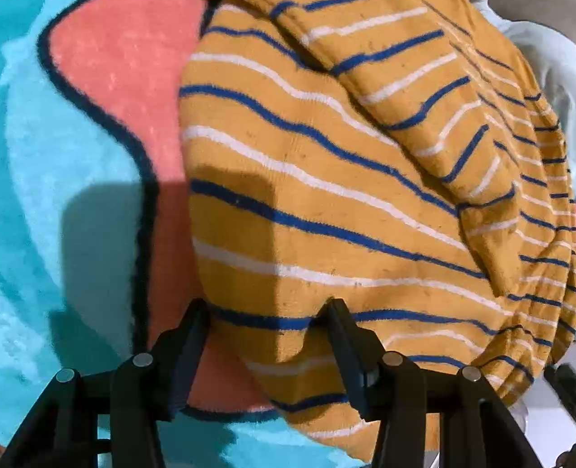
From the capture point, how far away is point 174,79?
0.331 ft

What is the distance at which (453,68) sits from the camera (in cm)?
14.2

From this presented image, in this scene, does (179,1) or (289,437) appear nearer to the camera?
(179,1)

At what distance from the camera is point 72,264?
8.9 cm

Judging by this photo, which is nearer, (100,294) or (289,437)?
(100,294)

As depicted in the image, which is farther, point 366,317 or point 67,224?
point 366,317

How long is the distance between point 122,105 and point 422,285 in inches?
6.83

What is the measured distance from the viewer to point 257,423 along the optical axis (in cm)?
11.6

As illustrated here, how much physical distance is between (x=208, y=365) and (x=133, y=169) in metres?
0.09

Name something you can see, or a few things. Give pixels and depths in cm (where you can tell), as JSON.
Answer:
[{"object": "white garment", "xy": [561, 100]}, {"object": "small mustard-yellow sweater", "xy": [359, 181], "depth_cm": 11.9}]

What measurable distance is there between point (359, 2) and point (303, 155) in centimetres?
10.4

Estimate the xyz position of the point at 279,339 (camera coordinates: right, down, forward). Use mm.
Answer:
(-3, 41, 102)

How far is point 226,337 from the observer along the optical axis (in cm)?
10.9

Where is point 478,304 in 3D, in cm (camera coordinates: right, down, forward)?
(13.2, 4.8, 15.4)

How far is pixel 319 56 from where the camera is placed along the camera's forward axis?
4.35 inches

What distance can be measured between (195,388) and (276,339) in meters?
0.05

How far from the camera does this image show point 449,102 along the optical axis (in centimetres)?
13.7

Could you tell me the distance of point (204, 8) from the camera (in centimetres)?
10.2
